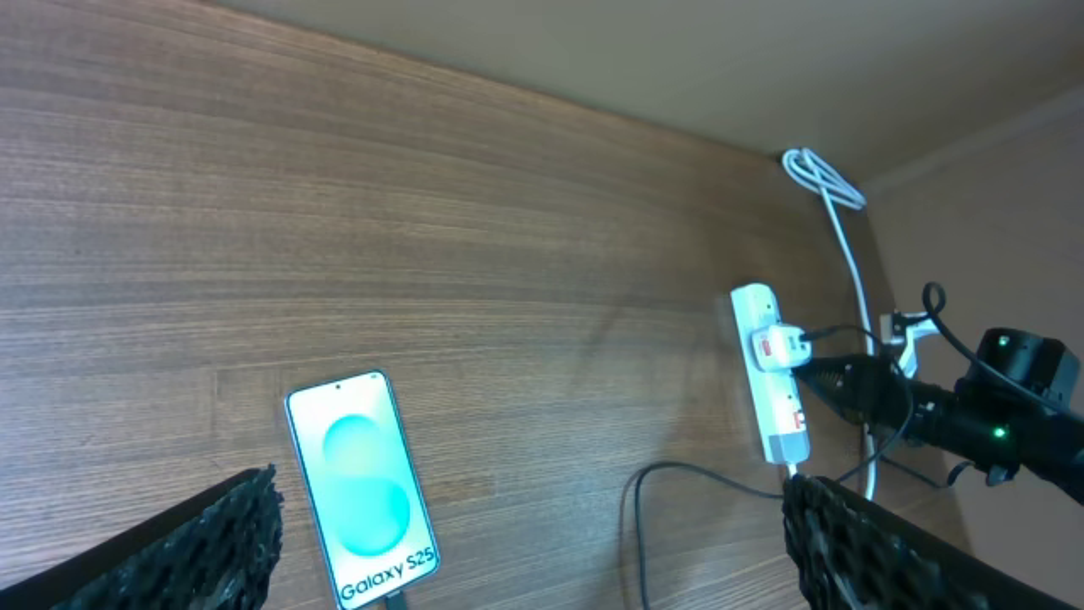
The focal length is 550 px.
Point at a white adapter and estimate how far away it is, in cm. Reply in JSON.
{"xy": [773, 388], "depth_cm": 61.3}
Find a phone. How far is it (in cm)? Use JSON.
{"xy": [375, 527], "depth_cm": 36.3}
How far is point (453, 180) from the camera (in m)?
0.489
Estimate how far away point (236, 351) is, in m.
0.357
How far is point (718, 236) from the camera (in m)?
0.676
